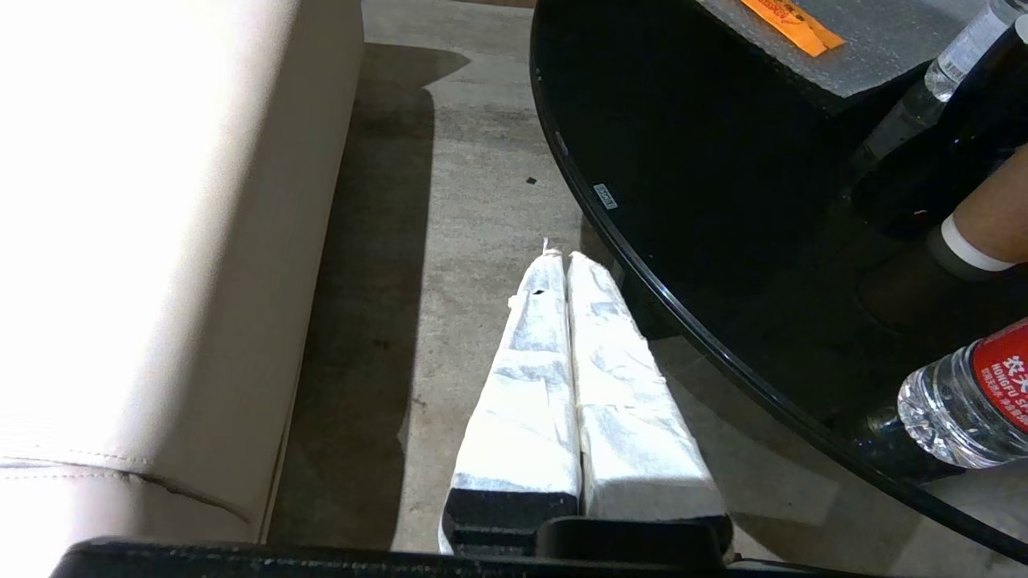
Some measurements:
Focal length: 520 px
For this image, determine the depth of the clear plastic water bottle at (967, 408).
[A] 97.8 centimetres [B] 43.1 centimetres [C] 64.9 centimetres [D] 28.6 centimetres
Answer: [D]
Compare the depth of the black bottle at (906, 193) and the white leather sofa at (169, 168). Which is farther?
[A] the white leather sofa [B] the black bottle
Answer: [B]
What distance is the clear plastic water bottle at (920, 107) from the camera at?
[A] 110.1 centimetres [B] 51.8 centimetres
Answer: [B]
